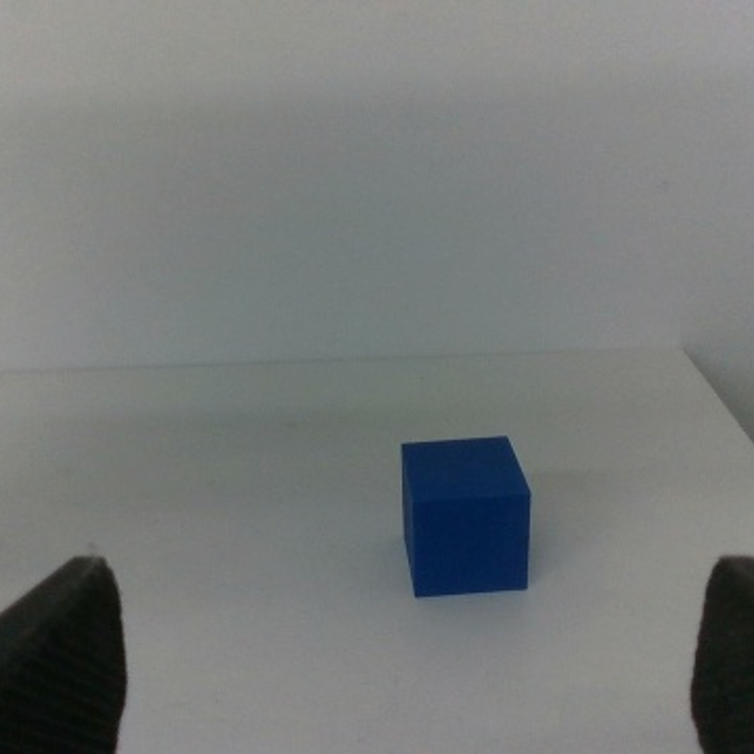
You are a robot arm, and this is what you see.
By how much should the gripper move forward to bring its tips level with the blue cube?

25.0 centimetres

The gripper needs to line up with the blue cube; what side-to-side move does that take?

3.6 centimetres to the right

